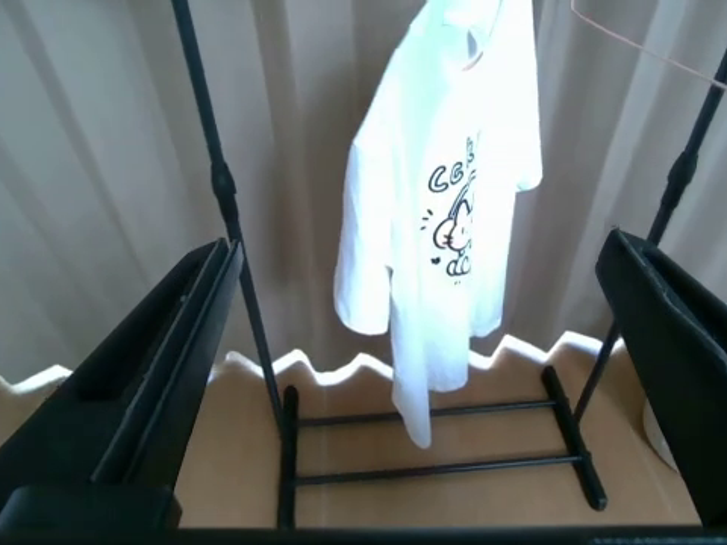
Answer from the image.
### Guess how far the spot at pixel (694,26) is from the lens. I need it in cm. A rough figure will do. Don't use digits.
eighty-six centimetres

### Is the spot at pixel (293,56) or the spot at pixel (615,380) the nearer one?
the spot at pixel (293,56)

### How far into the scene is the spot at pixel (535,401), counting from the camera? I need it in cm. A rough figure will do. Don't use digits.
one hundred thirty-seven centimetres

### i need the depth for the spot at pixel (703,268)
I need it in cm. A rough figure will do. Don't use digits.
one hundred twenty-eight centimetres

### How far from the camera would you say the spot at pixel (526,258) is? I need it in cm. A rough figure will do. Don't use digits.
one hundred twenty-four centimetres

### Estimate, in the real 3D scene, the distance from the spot at pixel (526,258) to the spot at pixel (535,401). I need it in cm. A rough figure will do. Don't use digits.
forty-three centimetres

### the depth at the spot at pixel (100,291)? I need it in cm. A rough figure will do. Don't use digits.
one hundred twenty-six centimetres

